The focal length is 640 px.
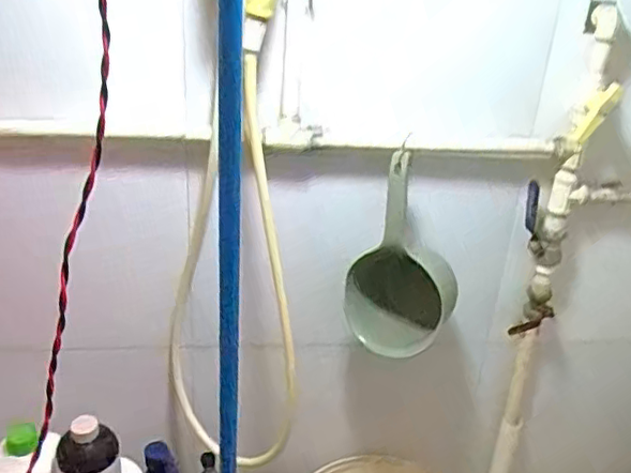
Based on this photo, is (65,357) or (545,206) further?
(65,357)

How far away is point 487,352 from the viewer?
939 mm

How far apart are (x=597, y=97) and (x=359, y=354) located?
46.6 centimetres

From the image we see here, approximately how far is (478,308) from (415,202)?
0.210m

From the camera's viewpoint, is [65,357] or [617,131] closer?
[617,131]

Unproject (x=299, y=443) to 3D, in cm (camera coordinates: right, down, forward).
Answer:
(-2.5, 32.0, 98.8)

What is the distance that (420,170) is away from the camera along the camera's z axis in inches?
29.95

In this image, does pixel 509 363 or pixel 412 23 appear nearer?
pixel 412 23

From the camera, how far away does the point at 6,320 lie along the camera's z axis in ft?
2.913

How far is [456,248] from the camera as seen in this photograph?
33.07 inches

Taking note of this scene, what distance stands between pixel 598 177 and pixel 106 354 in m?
0.724

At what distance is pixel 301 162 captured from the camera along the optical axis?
2.633 ft

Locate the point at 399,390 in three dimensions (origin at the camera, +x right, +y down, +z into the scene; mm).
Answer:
(125, 231, 961)

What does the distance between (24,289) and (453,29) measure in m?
0.696

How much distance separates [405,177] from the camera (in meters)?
0.761

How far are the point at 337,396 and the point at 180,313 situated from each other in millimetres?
269

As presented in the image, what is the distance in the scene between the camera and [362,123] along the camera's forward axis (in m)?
0.856

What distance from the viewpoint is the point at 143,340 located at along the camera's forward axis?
3.028 ft

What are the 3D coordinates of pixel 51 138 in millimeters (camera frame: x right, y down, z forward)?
(-303, -113, 735)

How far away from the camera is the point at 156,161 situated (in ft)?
2.508

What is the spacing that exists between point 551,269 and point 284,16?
0.493 meters
